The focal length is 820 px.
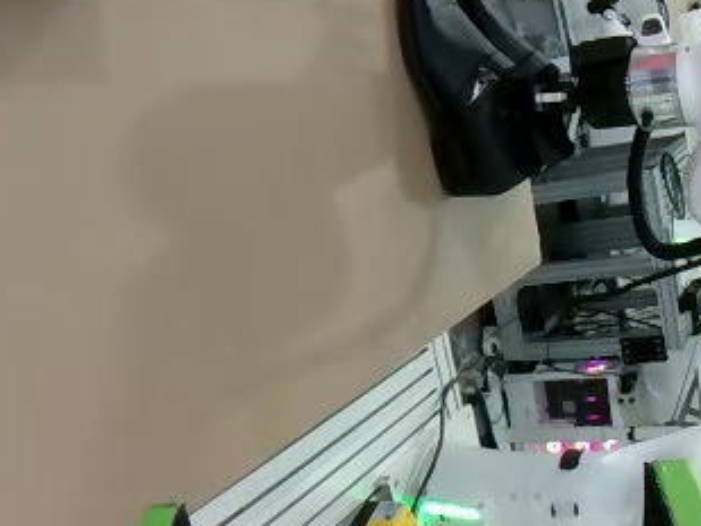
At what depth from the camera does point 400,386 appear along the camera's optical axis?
3.383ft

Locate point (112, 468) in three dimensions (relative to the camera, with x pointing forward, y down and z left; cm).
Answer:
(48.9, 12.7, 14.9)

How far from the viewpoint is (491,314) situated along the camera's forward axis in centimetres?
298.5

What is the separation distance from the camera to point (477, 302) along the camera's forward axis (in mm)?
924

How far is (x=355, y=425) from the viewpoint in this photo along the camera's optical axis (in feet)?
3.099

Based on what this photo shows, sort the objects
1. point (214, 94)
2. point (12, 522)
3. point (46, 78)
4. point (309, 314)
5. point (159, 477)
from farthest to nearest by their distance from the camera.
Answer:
1. point (309, 314)
2. point (214, 94)
3. point (159, 477)
4. point (46, 78)
5. point (12, 522)

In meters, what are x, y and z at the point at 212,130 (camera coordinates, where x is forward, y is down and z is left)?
(0.591, -0.096, 0.101)

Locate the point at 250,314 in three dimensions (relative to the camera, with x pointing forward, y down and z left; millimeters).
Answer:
(611, 38, 75)

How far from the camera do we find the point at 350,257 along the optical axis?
726 mm

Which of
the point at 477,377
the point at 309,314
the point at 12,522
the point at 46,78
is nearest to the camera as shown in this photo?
the point at 12,522

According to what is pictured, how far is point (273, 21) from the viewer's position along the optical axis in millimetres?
660

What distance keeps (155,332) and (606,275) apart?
2.352 meters

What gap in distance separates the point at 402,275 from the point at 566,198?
2158mm

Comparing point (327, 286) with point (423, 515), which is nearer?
point (327, 286)

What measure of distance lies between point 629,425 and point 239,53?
247.8 cm

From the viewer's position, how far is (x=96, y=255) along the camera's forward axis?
1.622 ft

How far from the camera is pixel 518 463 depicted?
99.2cm

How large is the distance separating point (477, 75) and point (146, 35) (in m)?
0.387

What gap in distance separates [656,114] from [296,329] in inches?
16.53

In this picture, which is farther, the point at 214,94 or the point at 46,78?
the point at 214,94

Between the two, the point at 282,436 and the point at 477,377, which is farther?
the point at 477,377

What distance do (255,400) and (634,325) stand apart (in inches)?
91.60

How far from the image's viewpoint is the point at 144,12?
21.24 inches
